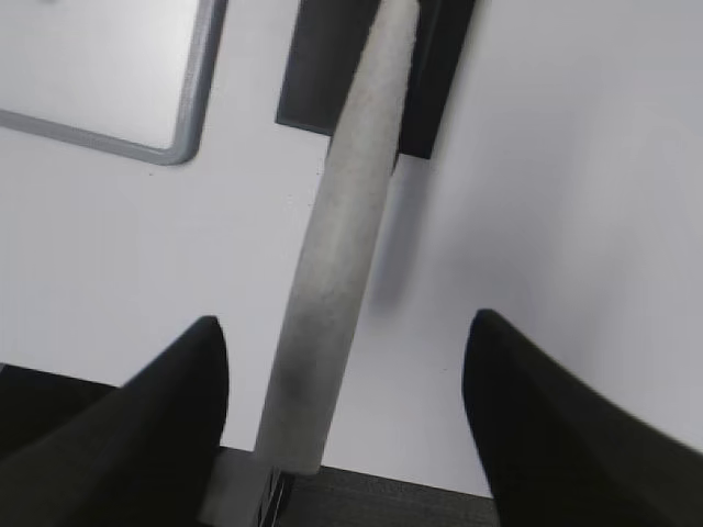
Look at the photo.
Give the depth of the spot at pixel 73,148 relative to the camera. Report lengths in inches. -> The spot at pixel 73,148 sits about 10.3in away.
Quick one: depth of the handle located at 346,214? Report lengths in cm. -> It's 12.6cm away.
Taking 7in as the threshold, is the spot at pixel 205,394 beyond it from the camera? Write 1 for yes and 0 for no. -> 0
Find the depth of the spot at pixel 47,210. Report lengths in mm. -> Estimated at 270mm.
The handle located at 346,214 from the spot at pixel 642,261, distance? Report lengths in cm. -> roughly 21.8cm
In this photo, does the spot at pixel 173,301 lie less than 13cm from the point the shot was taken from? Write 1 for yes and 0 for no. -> 0
